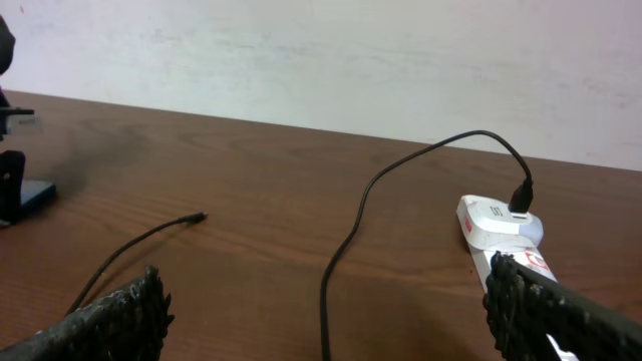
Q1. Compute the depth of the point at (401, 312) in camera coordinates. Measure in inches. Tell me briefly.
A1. I'd estimate 11.2 inches.

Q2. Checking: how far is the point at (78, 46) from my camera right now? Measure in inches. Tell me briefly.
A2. It's roughly 24.5 inches from the lens.

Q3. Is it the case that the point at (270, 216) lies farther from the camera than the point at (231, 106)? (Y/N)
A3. N.

